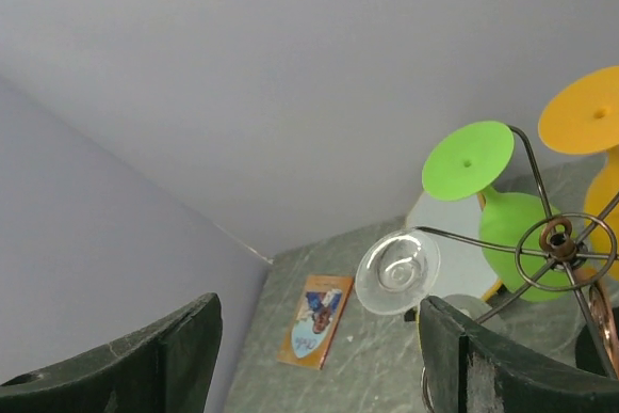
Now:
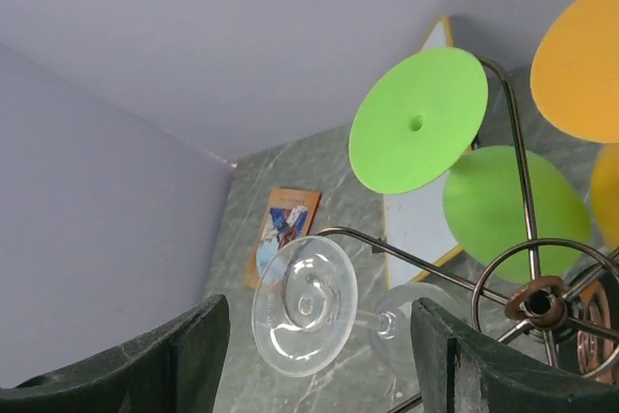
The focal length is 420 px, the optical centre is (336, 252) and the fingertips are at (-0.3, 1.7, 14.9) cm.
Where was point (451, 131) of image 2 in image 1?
[492, 163]
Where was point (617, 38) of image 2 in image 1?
[584, 108]
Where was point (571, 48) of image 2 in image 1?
[560, 114]
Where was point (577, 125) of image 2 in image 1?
[569, 147]
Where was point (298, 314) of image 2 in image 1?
[390, 280]
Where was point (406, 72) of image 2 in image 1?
[459, 136]
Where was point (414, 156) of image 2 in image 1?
[466, 180]
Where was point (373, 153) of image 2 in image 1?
[438, 180]
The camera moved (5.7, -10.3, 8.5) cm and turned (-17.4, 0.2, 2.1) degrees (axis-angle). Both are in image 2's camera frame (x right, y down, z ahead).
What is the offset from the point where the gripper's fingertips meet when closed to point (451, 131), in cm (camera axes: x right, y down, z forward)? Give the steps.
Match in image 1: (492, 163)
Lens distortion: small
Without the rotation = (492, 163) rotated by (17.4, -0.2, -2.1) degrees = (503, 9)
Shift in y = 9 − 131 = -122 px
Pixels from centre = 9 − 252 = -243 px
Depth = (focal length × move down − pixels from centre × move ahead) / shift = (420 × (-10.3) − (-243) × 8.5) / (-122) = (-4326 − (-2065.5)) / (-122) = -2260.5 / (-122) = 18.5 cm
Right of the camera = (x − centre x) × depth / focal length = (451 − 336) × 18.5 / 420 = 5.1 cm
Down from the camera = (y − centre y) × depth / focal length = (131 − 252) × 18.5 / 420 = -5.3 cm
From the fingertips = (right, down, depth) − fingertips = (5.1, -5.3, 18.5) − (-0.3, 1.7, 14.9) = (5.4, -7.0, 3.6) cm
Would the fingertips close on that exact spot? no
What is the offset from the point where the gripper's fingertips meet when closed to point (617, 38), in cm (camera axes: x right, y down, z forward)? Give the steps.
Match in image 1: (584, 108)
Lens distortion: small
Without the rotation = (584, 108) rotated by (17.4, -0.2, -2.1) degrees = (617, -68)
Shift in y = -68 − 38 = -106 px
Pixels from centre = -68 − 252 = -320 px
Depth = (focal length × move down − pixels from centre × move ahead) / shift = (420 × (-10.3) − (-320) × 8.5) / (-106) = (-4326 − (-2720)) / (-106) = -1606 / (-106) = 15.2 cm
Right of the camera = (x − centre x) × depth / focal length = (617 − 336) × 15.2 / 420 = 10.2 cm
Down from the camera = (y − centre y) × depth / focal length = (38 − 252) × 15.2 / 420 = -7.7 cm
From the fingertips = (right, down, depth) − fingertips = (10.2, -7.7, 15.2) − (-0.3, 1.7, 14.9) = (10.5, -9.4, 0.3) cm
Would the fingertips close on that exact spot? no
